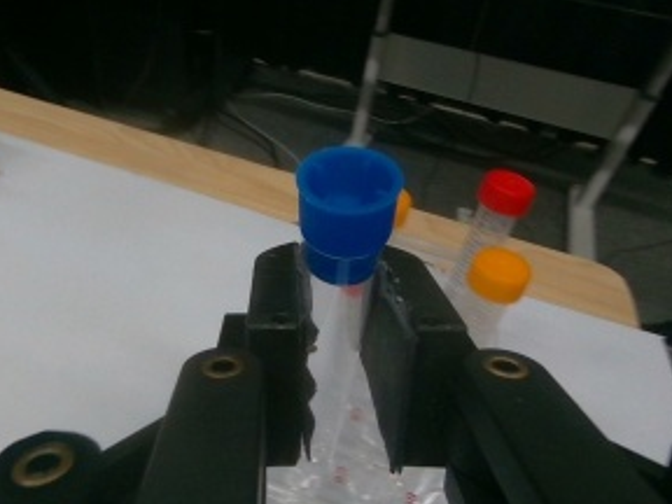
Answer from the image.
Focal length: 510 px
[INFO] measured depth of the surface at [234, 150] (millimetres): 1662
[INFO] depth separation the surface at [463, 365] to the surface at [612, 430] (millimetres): 221
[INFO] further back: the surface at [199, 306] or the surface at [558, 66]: surface at [558, 66]
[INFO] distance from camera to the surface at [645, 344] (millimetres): 351
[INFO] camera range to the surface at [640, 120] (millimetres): 1460
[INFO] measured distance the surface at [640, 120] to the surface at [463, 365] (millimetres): 1644
